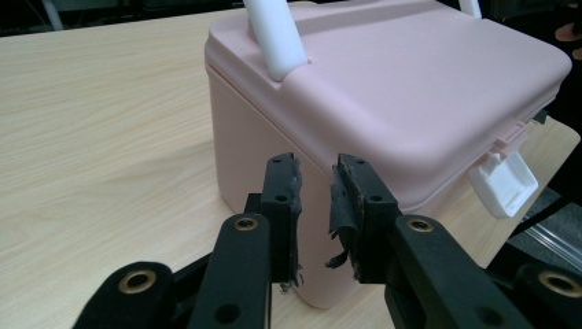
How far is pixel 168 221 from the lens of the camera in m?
0.243

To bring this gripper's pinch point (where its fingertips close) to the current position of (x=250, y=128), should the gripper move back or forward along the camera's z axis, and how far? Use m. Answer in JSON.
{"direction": "forward", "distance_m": 0.056}

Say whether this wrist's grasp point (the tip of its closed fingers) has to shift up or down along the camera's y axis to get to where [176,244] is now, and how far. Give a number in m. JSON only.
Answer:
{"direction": "down", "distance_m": 0.055}

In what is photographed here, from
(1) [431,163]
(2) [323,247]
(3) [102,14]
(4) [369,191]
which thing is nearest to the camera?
(4) [369,191]

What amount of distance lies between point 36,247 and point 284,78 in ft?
0.727

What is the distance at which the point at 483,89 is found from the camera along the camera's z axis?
0.146 meters

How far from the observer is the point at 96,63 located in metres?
0.398

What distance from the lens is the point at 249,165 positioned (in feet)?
0.628

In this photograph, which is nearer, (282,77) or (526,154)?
(282,77)

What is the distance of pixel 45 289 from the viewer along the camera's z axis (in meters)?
0.195

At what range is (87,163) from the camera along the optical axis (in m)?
0.275

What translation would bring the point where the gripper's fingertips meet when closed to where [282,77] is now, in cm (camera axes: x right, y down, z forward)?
(-1.4, -4.7, 2.2)

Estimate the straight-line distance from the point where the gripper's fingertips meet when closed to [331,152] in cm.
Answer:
1.3

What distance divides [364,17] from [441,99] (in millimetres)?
101

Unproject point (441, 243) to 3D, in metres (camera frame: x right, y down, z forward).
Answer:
(0.033, 0.017, 0.064)

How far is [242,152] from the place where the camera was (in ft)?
0.630

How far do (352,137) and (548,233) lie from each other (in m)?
1.452

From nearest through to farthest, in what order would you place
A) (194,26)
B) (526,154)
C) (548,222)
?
(526,154) → (194,26) → (548,222)

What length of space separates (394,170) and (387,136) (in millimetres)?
12

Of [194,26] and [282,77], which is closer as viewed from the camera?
[282,77]

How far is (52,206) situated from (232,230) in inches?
9.78

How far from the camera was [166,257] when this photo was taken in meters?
0.222

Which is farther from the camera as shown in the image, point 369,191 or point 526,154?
point 526,154

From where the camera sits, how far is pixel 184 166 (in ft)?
0.946

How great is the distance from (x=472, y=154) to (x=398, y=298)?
9.5 centimetres

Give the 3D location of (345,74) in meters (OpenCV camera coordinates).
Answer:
(0.023, -0.038, 0.126)

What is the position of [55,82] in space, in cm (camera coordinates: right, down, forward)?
(-28.4, -9.9, 35.7)
